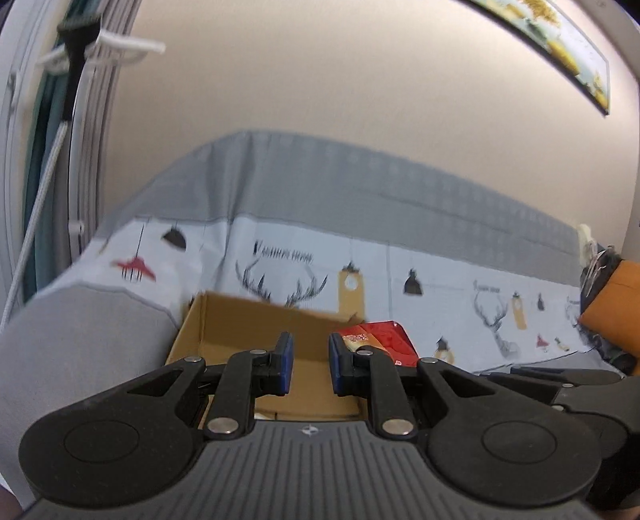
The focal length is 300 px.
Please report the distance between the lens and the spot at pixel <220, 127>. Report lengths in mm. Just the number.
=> 802
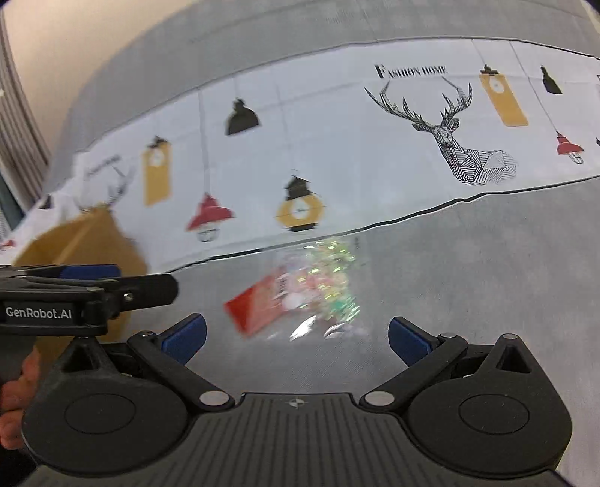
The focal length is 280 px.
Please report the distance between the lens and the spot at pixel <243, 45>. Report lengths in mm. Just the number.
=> 405
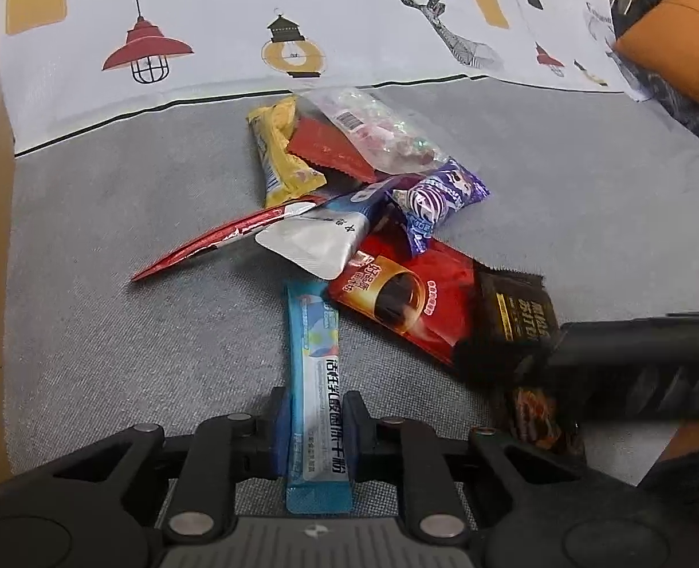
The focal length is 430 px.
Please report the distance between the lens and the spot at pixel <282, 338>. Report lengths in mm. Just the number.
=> 187
